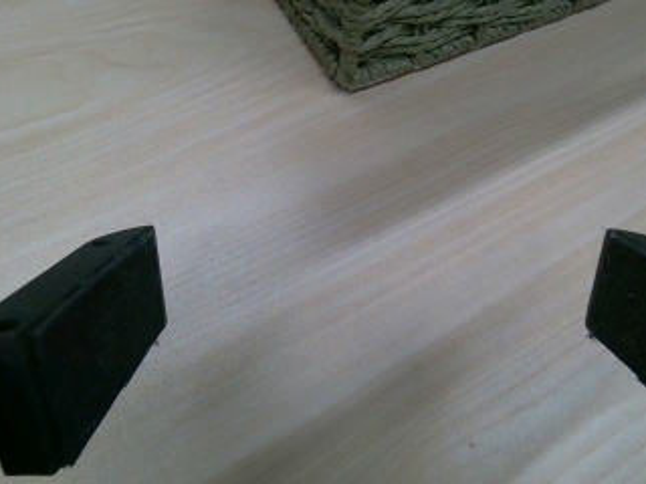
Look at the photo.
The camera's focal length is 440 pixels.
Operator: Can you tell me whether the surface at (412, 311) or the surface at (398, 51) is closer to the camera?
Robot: surface at (412, 311)
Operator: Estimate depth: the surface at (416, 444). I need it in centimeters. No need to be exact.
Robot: 12
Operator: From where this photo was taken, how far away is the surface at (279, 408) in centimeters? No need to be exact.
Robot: 12
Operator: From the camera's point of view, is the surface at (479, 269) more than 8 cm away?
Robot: yes
